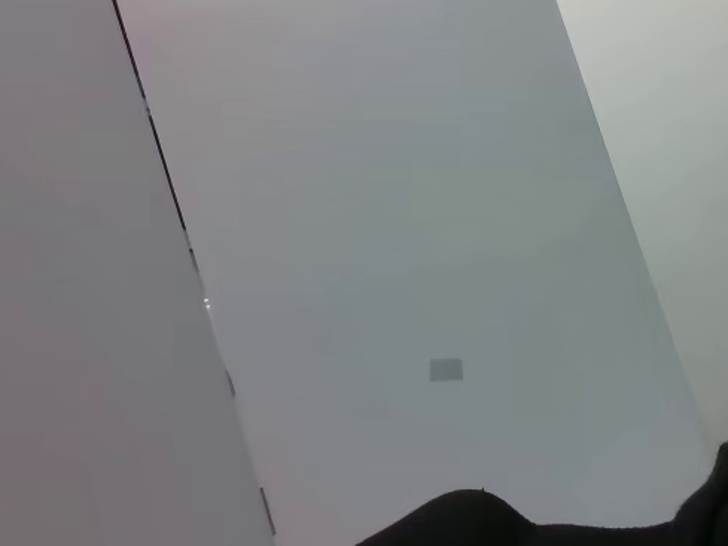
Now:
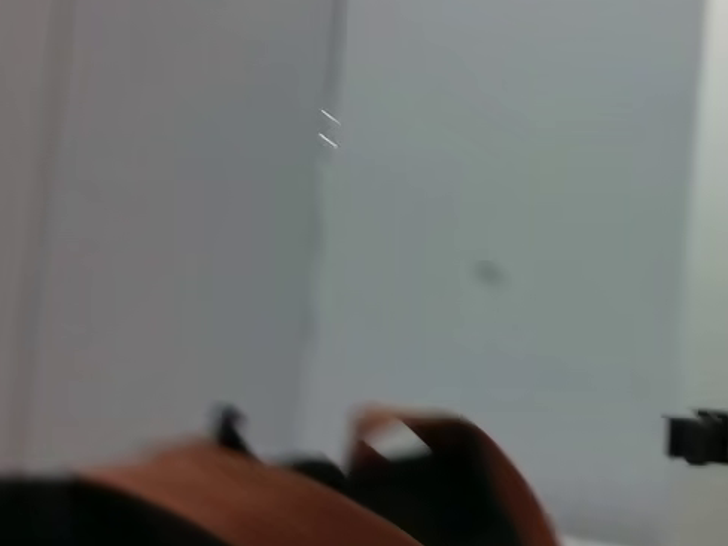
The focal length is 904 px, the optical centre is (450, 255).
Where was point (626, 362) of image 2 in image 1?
[632, 407]
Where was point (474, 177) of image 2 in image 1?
[388, 271]
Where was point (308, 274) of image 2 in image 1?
[244, 451]
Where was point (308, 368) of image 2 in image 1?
out of view
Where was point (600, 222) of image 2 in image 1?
[543, 267]
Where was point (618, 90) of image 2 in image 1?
[504, 121]
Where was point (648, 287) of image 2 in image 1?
[622, 317]
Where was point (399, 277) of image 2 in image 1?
[348, 413]
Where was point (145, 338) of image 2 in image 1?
out of view
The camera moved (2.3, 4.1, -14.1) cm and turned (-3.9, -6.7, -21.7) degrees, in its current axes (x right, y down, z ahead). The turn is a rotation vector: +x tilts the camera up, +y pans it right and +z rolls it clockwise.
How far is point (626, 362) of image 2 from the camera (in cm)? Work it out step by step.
In image 1: (632, 407)
Lens distortion: small
Without the rotation = (632, 407) rotated by (3.9, 6.7, 21.7) degrees = (680, 426)
Shift in y = 426 - 362 = 64 px
Pixels from centre = 426 - 255 = 171 px
Depth = (focal length × move down - pixels from centre × move ahead) / shift = (904 × 4.1 - 171 × (-14.1)) / 64 = (3706.4 - (-2411.1)) / 64 = 6117.5 / 64 = 95.6 cm
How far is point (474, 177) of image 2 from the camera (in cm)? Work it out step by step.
In image 1: (388, 271)
Lens distortion: small
Without the rotation = (388, 271) rotated by (3.9, 6.7, 21.7) degrees = (501, 207)
Shift in y = 207 - 177 = 30 px
Pixels from centre = 207 - 255 = -48 px
Depth = (focal length × move down - pixels from centre × move ahead) / shift = (904 × 4.1 - (-48) × (-14.1)) / 30 = (3706.4 - 676.8) / 30 = 3029.6 / 30 = 101.0 cm
